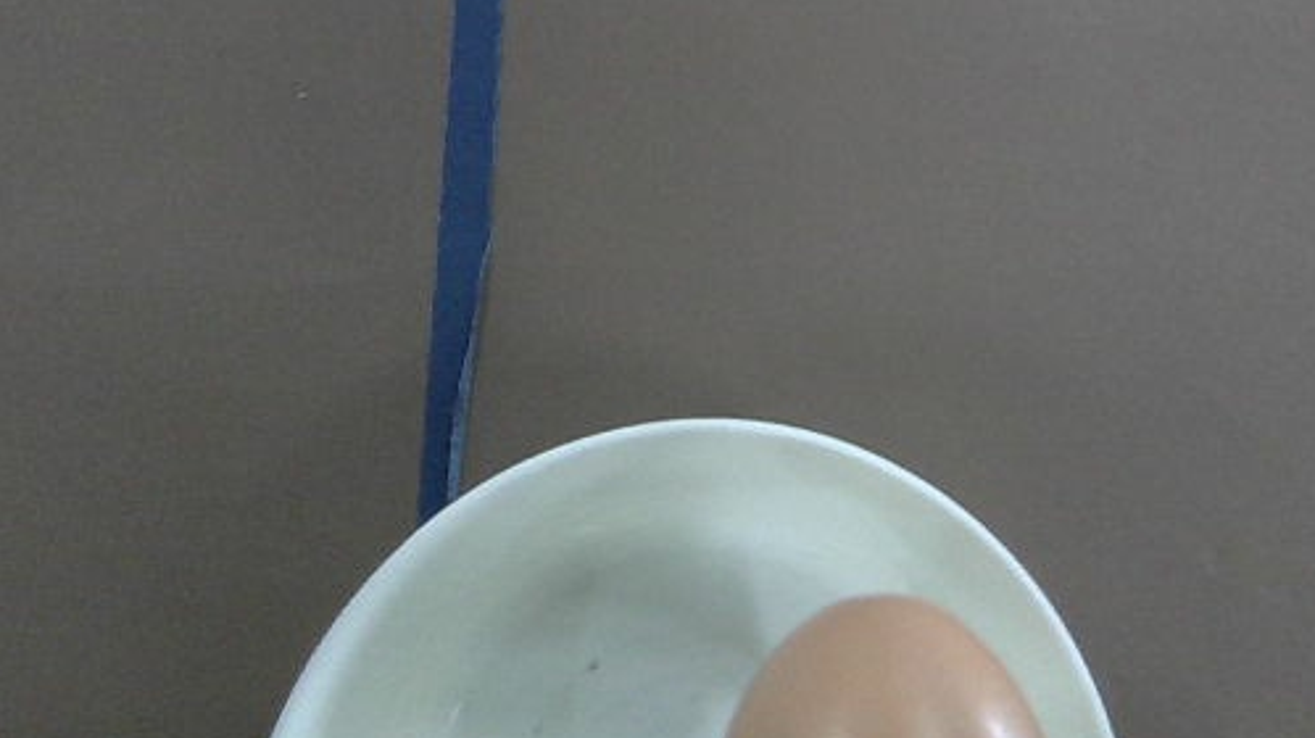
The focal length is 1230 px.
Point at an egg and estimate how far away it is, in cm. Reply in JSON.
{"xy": [881, 712], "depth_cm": 14.8}
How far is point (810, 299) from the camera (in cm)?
23.4
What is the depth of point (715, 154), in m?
0.24
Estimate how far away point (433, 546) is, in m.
0.17
